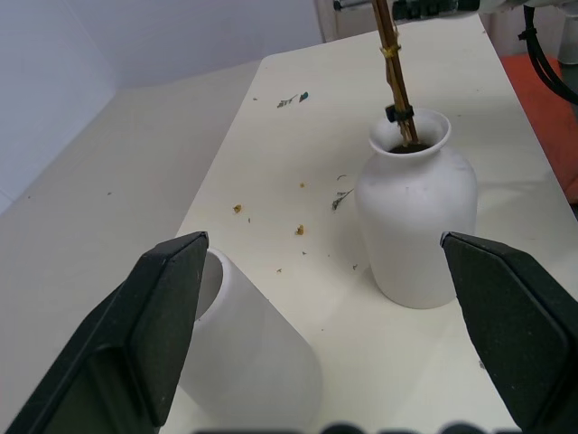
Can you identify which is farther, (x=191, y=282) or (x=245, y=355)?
(x=245, y=355)

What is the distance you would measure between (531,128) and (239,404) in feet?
1.236

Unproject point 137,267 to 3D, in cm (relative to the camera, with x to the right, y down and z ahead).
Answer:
(-3.2, 1.0, 7.5)

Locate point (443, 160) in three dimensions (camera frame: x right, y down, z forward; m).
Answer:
(0.086, -0.034, 0.196)

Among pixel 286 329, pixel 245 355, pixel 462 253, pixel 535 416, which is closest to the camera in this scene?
pixel 535 416

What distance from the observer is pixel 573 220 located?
0.910 feet

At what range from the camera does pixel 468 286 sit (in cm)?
9.0

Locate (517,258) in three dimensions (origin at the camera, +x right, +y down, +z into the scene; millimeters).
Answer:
(49, 8, 76)

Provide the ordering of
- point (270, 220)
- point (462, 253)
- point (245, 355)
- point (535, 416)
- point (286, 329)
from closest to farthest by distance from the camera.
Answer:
point (535, 416), point (462, 253), point (245, 355), point (286, 329), point (270, 220)

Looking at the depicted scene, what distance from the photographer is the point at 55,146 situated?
2.262 feet

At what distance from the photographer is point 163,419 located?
0.235 feet

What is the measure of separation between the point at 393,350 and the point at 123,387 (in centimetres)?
22.8

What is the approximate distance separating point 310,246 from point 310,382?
0.437 feet

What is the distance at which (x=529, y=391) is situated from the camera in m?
0.068

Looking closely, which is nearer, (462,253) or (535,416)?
(535,416)

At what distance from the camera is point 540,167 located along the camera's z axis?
0.322 m

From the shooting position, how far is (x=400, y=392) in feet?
0.770

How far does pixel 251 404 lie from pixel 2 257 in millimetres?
495

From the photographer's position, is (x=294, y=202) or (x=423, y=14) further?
(x=294, y=202)

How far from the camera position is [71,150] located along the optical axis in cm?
68.9

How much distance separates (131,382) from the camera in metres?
0.062

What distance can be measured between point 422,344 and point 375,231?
95mm

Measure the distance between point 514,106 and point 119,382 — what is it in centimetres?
46.2
